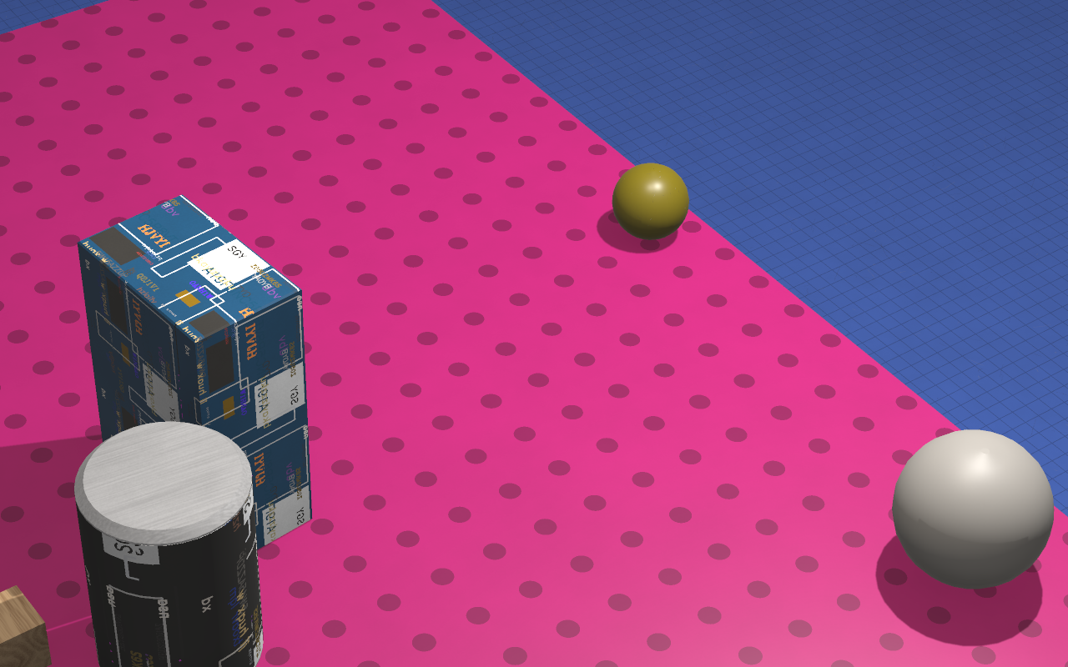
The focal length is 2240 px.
For this image, determine the depth of the spot at pixel column 1015, row 477.
about 101.3 cm
For this image, determine the depth of the ball at column 650, row 201.
about 122.4 cm
For this image, determine the depth of the spot at pixel column 328, row 420.
about 113.1 cm
For this image, determine the depth of the box at column 202, row 347.
about 96.0 cm
For this image, determine the depth of the spot at pixel column 288, row 154.
about 130.6 cm
For this image, determine the depth of the can at column 170, row 549.
about 91.6 cm
